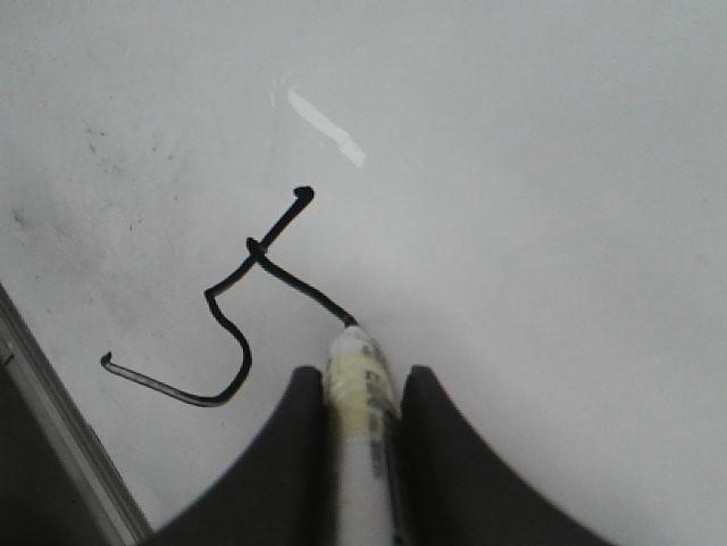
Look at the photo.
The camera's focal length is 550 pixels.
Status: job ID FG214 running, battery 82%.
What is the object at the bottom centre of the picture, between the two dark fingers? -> It is a marker with a pale, whitish body.
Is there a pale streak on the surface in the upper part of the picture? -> Yes, there is a pale streak above the black line.
Say which is more distant from the camera: the spot at pixel (x=624, y=448) or the spot at pixel (x=85, y=405). -> The spot at pixel (x=85, y=405).
Distance of the spot at pixel (x=417, y=378) from camera < 8 cm? Reply YES or NO. -> NO.
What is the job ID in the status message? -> The job ID is FG214.
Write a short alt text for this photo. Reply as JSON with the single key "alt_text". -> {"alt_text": "A gripper holds a marker against a white surface with a black line drawn on it."}
